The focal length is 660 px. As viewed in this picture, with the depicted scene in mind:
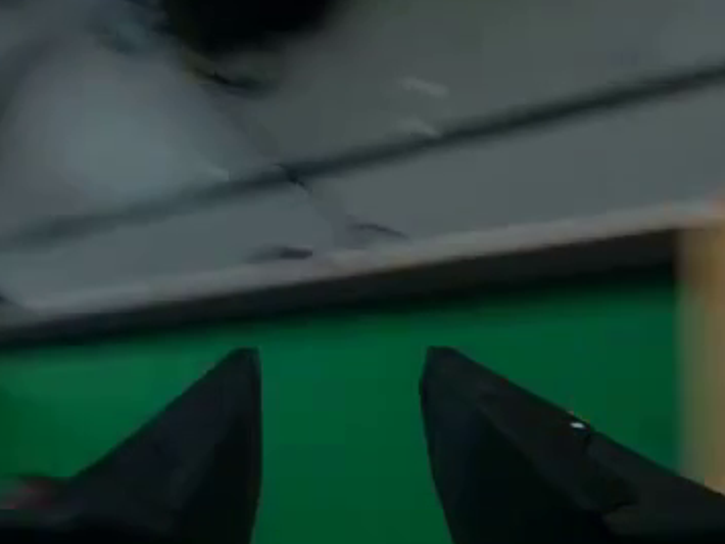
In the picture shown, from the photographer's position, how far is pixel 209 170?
7.010 feet

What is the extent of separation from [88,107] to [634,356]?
3040 millimetres

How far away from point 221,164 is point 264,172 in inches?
8.49

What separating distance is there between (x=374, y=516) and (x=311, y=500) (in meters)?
0.035

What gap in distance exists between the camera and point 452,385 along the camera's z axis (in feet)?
0.306

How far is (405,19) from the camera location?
7.004ft

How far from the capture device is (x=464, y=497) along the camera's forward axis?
0.090 metres

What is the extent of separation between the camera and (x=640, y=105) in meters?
1.520

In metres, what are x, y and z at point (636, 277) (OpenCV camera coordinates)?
(0.125, 0.002, 0.324)

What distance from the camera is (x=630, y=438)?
11.23 inches

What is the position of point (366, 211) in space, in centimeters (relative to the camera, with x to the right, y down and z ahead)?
(0.5, -15.4, 169.6)

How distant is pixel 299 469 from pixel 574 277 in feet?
0.550

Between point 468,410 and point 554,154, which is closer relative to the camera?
point 468,410

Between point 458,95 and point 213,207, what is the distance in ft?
2.601

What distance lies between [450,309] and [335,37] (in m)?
2.078

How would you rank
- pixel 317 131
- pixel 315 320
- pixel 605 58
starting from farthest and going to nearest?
pixel 317 131 → pixel 605 58 → pixel 315 320

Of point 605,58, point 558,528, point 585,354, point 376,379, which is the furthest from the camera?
point 605,58

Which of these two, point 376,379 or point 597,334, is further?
point 376,379

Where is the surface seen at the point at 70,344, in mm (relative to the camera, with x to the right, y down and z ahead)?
(-225, 56, 489)

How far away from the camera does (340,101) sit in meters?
2.029

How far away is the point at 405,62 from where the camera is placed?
200.3cm

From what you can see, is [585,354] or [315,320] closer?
[585,354]

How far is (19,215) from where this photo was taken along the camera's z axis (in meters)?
2.565
